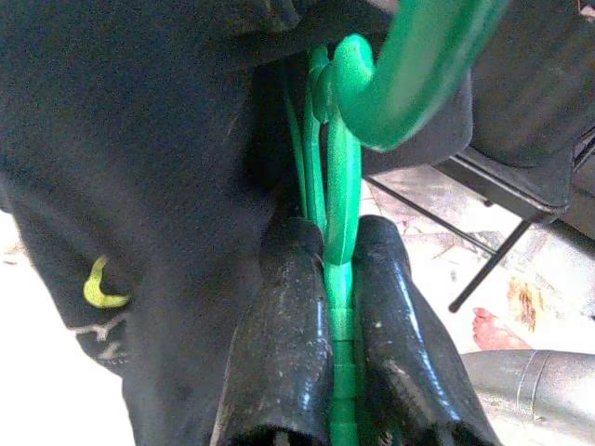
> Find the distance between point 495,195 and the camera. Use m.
Approximately 0.699 meters.
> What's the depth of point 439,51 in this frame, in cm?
Point 439,51 sits about 6.4 centimeters away.
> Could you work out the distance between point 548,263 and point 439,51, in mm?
approx 1249 millimeters
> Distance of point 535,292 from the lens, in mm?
The camera is 1021 millimeters from point 535,292.
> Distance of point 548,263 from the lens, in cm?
That's 108.1 centimeters.
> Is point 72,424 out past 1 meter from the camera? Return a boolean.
False
